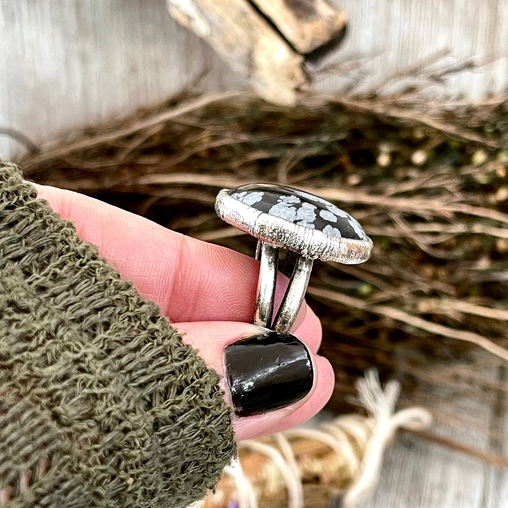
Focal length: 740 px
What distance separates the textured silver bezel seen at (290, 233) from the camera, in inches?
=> Its depth is about 4.7 in.
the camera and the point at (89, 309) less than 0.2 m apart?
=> Yes
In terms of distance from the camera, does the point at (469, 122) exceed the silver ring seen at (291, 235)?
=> Yes
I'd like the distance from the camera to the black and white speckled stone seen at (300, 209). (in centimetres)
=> Around 12.3 cm.
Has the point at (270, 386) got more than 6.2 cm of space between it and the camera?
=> Yes
